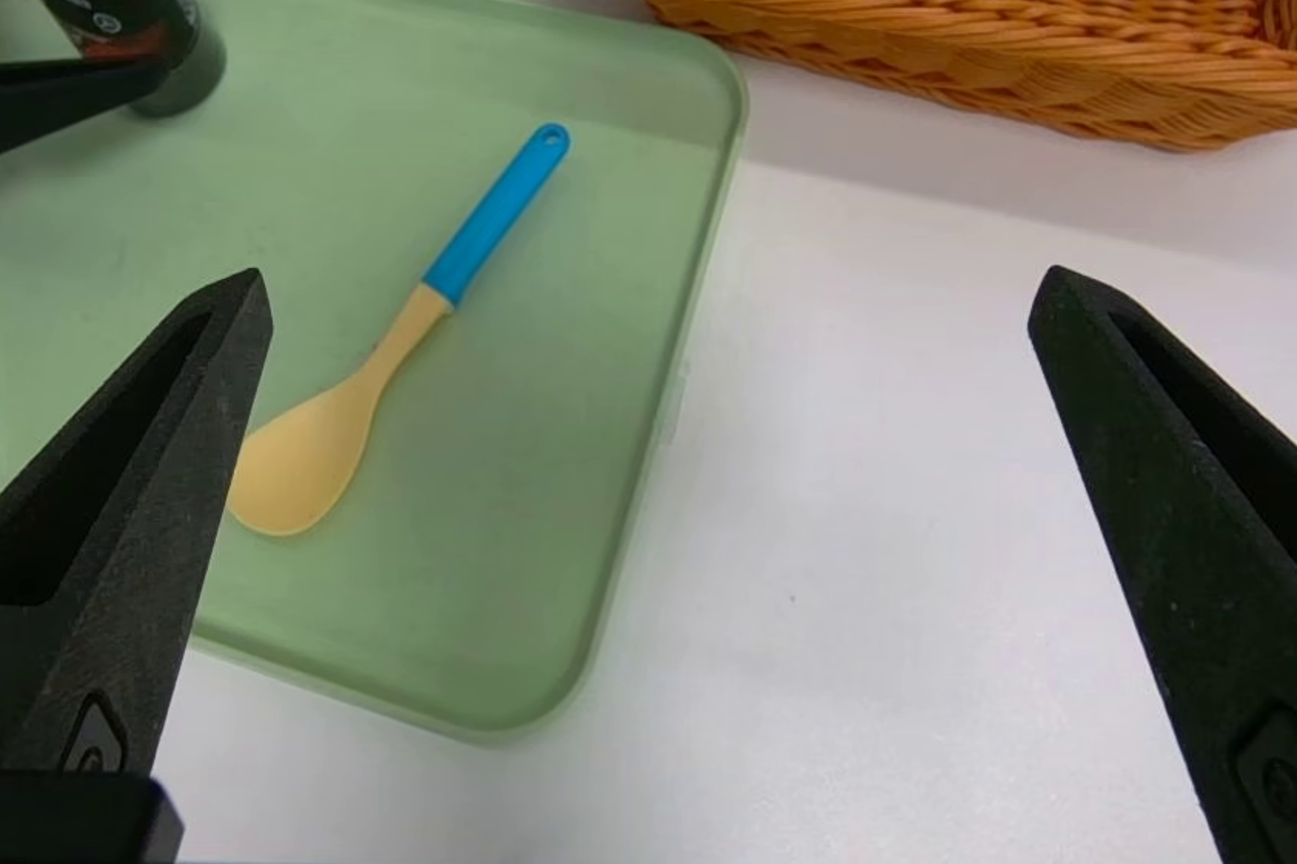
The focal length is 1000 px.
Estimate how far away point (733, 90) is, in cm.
38.3
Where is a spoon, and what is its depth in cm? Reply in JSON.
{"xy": [302, 450], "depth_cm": 34.9}
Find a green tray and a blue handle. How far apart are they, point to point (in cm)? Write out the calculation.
Green tray: pixel (419, 609), depth ≈ 33.3 cm
Blue handle: pixel (509, 196), depth ≈ 36.3 cm
Offset in the image plane ≈ 14.5 cm
Depth offset = 36.3 − 33.3 = 3.0 cm
Total distance = √(offset in the image plane² + depth offset²) = √(14.5² + 3.0²) = 14.8 cm
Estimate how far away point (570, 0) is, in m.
0.414
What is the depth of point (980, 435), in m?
0.337
